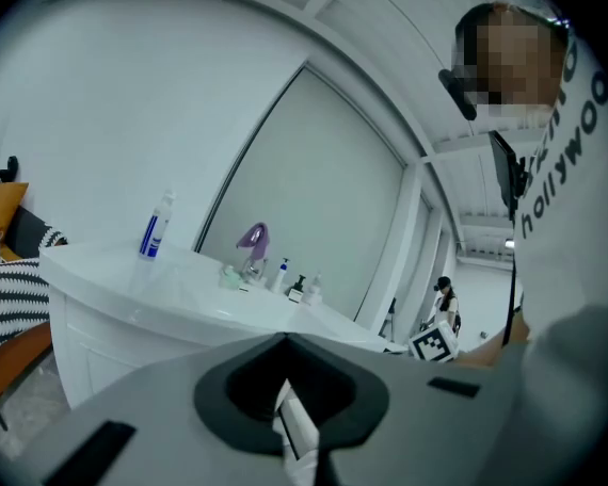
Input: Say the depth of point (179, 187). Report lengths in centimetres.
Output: Maybe 58.4 cm.
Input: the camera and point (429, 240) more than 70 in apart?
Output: yes
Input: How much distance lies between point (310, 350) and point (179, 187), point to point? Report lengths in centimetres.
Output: Best guess: 81.7 cm.
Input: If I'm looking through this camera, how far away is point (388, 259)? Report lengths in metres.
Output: Roughly 1.636 m.
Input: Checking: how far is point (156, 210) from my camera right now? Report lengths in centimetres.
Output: Looks like 40.1 cm.
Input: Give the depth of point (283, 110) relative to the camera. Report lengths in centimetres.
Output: About 100.8 cm from the camera.
